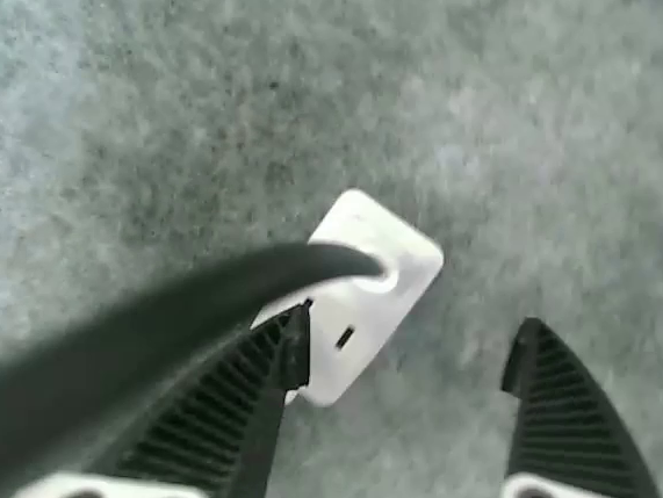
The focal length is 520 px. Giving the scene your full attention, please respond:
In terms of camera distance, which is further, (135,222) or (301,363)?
(135,222)

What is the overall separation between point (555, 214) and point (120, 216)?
11.9 cm

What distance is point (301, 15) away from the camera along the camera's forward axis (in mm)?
138

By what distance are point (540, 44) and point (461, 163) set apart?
0.036 metres

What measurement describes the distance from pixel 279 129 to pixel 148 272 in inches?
2.15

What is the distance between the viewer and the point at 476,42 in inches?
5.29

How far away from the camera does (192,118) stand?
5.67 inches

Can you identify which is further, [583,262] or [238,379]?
[583,262]

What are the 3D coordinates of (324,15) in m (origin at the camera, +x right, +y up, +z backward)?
(-0.002, 0.061, -0.138)

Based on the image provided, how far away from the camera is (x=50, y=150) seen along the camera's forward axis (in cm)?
14.9

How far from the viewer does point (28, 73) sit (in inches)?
5.80

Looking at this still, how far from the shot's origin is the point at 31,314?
155 mm

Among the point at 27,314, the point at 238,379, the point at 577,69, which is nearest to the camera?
the point at 238,379

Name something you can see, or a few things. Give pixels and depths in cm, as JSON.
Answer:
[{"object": "white corded block", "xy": [372, 293], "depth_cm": 14.1}]

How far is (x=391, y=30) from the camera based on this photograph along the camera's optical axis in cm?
13.6

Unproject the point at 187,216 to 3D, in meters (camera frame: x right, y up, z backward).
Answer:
(-0.040, 0.009, -0.147)

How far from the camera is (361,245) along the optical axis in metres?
0.139

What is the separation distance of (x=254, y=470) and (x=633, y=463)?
62 mm
